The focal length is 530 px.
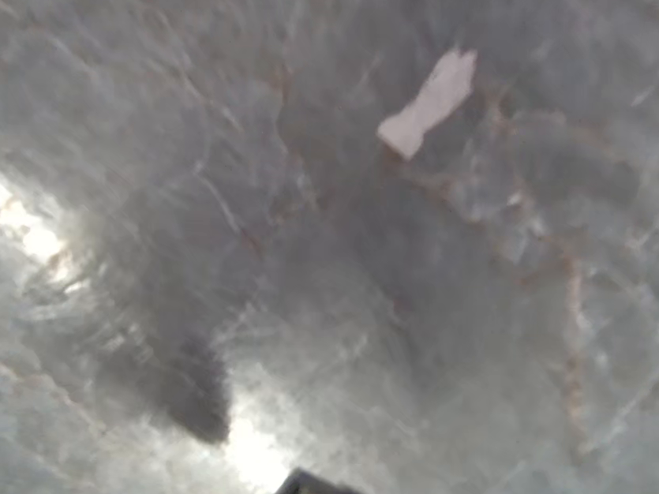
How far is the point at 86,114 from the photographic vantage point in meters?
0.08

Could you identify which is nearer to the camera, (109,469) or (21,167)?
(21,167)

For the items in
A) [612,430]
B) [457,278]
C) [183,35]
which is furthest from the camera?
[612,430]

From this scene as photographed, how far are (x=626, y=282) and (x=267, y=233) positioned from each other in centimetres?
7.7

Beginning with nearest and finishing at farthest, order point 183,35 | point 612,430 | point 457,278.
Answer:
point 183,35, point 457,278, point 612,430

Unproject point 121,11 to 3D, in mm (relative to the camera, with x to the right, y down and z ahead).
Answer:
(-32, -34, 81)

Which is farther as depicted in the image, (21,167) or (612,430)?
(612,430)

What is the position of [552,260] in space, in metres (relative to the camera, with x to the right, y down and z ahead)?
(0.045, 0.003, 0.109)

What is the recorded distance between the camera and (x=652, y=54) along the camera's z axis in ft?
0.32

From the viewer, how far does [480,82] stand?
94mm

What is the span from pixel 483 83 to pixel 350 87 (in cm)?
2.4

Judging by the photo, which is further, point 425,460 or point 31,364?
point 425,460

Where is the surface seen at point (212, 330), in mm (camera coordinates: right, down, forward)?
(-22, 15, 101)

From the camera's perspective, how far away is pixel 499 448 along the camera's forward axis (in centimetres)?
12.4

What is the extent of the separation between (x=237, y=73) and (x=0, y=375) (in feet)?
0.22

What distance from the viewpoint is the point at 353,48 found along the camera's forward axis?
8.9 centimetres

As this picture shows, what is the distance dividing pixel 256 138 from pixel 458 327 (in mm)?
55

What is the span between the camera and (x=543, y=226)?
0.349 feet

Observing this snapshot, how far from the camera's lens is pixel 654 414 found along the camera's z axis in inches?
5.05

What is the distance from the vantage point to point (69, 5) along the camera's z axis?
0.259 feet

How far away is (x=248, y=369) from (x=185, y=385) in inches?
0.49

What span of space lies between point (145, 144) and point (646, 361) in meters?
0.12

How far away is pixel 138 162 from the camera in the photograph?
88 mm
